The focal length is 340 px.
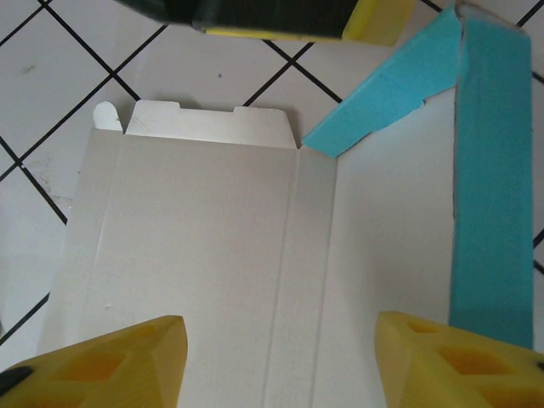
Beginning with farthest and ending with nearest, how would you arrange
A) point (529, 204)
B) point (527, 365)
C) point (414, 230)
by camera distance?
point (414, 230), point (529, 204), point (527, 365)

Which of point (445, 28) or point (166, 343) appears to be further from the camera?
point (445, 28)

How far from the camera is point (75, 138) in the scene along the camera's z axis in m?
0.26

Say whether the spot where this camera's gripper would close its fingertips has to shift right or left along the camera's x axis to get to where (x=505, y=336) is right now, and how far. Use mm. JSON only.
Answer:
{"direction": "right", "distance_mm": 55}

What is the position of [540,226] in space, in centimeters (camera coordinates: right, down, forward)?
(16.5, 1.2, 20.5)

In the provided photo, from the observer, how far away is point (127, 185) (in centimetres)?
24.3

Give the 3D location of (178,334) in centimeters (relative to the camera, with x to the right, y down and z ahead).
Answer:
(-2.4, 3.3, 8.7)

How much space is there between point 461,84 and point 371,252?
0.14 m

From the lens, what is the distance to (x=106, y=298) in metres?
0.23

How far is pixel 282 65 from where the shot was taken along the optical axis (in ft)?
0.81

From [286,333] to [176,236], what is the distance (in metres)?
0.10

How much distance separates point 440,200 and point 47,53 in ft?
1.07

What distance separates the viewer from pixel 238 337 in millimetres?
213

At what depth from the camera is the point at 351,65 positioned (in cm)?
24.1

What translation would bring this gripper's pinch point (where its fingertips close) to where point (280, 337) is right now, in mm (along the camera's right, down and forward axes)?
(3, 47, 117)

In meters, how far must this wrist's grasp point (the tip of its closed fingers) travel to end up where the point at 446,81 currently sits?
0.11

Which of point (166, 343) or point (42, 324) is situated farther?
point (42, 324)

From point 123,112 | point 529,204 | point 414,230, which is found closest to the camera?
point 529,204

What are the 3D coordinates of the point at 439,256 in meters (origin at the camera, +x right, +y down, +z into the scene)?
(0.104, 0.030, 0.208)

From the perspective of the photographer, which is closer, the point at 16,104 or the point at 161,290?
the point at 161,290

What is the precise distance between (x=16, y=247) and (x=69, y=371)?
0.23 meters

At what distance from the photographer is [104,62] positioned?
26.7 centimetres

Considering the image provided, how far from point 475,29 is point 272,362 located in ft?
0.64

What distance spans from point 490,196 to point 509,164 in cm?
1.1

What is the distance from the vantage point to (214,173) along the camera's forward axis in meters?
0.24

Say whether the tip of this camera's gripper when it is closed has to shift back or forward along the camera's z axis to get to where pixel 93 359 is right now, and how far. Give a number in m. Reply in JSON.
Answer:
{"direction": "back", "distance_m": 0.022}

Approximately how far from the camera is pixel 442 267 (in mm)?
207
